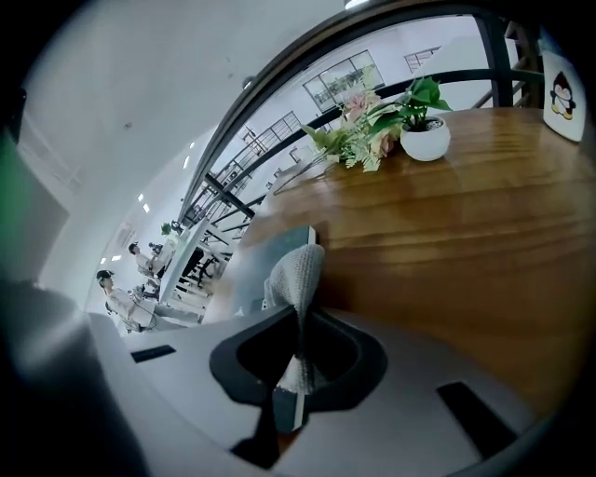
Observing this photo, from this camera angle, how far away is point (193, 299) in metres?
1.712

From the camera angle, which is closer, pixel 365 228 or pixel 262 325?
pixel 262 325

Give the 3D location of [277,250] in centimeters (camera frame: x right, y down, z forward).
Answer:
(-3.2, 1.8, 18.1)

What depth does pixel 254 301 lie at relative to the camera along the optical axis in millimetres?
152

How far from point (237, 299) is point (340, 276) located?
5.56 inches

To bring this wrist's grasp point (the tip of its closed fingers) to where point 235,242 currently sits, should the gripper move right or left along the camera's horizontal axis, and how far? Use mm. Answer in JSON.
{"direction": "left", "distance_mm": 652}

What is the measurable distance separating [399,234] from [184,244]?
61.17 inches

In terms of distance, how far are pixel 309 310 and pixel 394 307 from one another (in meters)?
0.063

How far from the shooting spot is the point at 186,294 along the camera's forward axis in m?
1.697

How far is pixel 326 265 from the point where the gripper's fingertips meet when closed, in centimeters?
5.4

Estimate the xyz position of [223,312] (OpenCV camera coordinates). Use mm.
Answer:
(-131, 129, 203)

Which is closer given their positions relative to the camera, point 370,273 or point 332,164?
point 370,273

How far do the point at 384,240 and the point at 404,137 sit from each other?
5.06 inches

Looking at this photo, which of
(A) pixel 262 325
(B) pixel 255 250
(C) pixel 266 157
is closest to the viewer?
(A) pixel 262 325

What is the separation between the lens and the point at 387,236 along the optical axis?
0.120 metres

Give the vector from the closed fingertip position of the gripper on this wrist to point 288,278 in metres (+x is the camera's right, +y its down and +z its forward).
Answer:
(-0.004, -0.020, 0.002)

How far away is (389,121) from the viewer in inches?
4.54

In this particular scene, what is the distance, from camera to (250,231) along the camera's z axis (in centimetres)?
31.0

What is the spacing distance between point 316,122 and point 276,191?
0.898ft

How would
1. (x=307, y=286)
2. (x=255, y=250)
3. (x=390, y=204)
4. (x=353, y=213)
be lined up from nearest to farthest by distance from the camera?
(x=307, y=286), (x=390, y=204), (x=353, y=213), (x=255, y=250)

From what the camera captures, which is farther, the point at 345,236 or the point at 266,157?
the point at 266,157

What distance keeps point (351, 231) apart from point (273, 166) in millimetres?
5526

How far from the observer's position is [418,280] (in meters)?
0.085

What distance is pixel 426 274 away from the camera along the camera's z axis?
0.083 meters

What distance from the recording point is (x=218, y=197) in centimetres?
96.2

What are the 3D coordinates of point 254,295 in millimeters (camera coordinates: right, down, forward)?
(-56, 71, 156)

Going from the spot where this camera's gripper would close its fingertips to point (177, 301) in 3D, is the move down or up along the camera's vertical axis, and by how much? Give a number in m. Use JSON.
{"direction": "down", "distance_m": 0.466}
